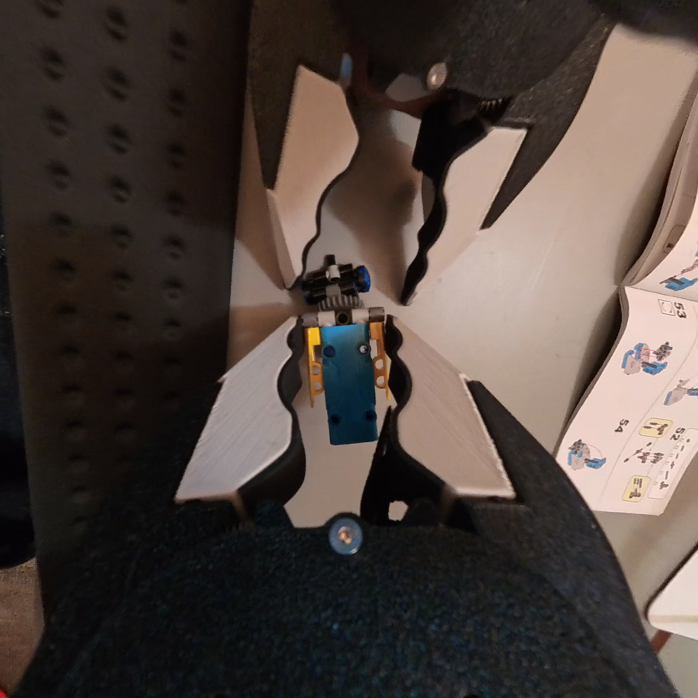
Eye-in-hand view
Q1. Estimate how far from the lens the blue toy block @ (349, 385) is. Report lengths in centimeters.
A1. 13.8

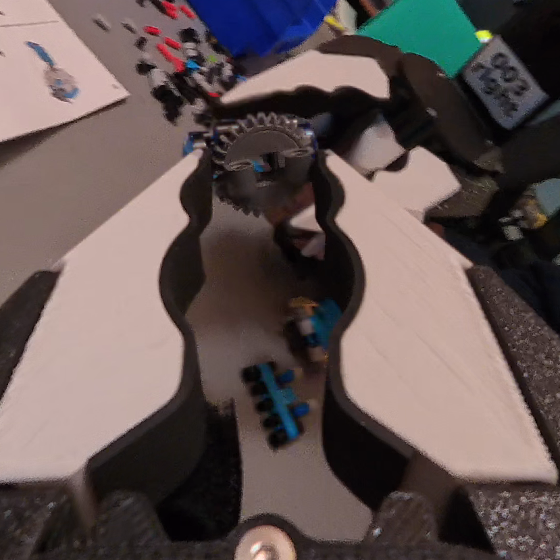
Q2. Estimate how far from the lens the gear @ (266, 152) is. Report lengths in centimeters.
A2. 14.3

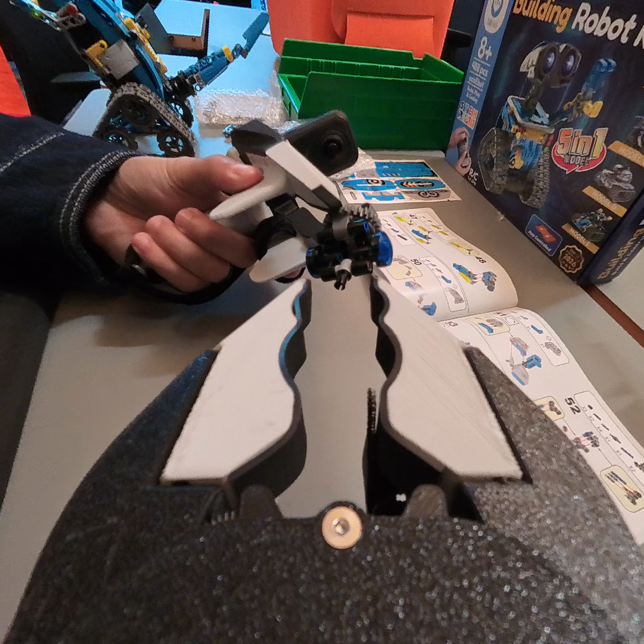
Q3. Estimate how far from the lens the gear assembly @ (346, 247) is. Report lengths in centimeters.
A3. 15.3

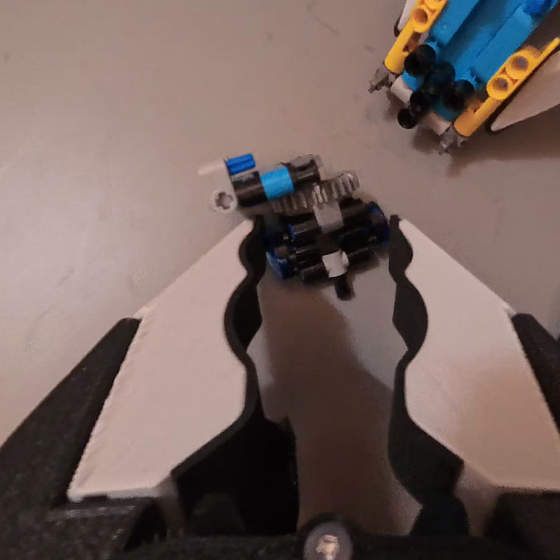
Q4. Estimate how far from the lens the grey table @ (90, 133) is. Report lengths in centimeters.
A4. 16.5

